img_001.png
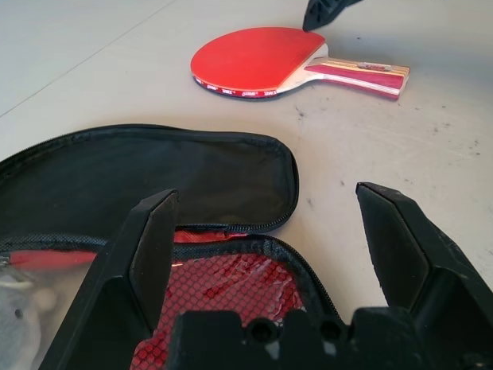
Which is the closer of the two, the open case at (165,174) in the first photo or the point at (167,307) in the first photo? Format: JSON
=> {"value": "point at (167,307) in the first photo"}
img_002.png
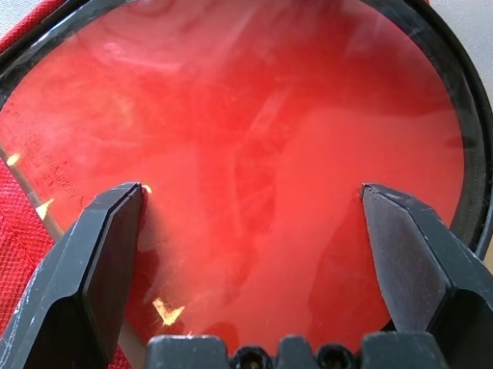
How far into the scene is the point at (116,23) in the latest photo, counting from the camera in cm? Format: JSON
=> {"value_cm": 14.7}
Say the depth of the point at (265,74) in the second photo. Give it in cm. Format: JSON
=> {"value_cm": 14.7}
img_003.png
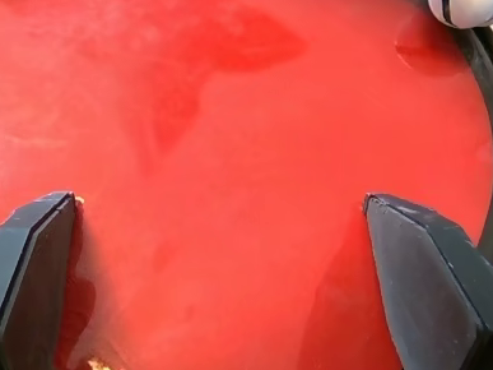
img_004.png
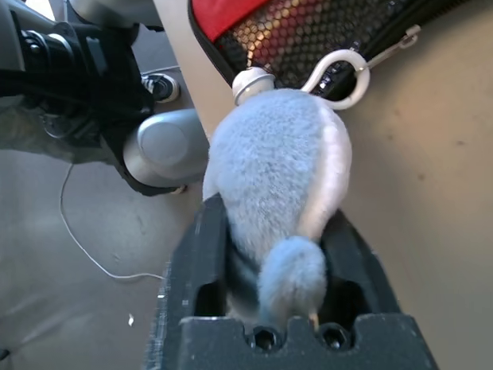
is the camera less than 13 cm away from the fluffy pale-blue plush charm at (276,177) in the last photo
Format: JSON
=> {"value": true}
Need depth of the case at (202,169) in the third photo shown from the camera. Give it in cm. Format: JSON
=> {"value_cm": 12.5}
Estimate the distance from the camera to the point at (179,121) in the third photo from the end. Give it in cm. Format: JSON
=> {"value_cm": 13.7}
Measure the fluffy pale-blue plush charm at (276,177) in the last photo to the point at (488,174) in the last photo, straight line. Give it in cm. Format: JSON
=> {"value_cm": 11.3}
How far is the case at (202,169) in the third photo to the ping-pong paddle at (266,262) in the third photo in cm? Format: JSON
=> {"value_cm": 2.7}
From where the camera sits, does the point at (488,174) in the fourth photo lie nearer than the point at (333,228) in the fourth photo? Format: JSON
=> {"value": false}
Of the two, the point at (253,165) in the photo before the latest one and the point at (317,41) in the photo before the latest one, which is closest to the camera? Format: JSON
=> {"value": "point at (253,165) in the photo before the latest one"}
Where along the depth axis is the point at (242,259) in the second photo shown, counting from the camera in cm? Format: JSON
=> {"value_cm": 12.3}
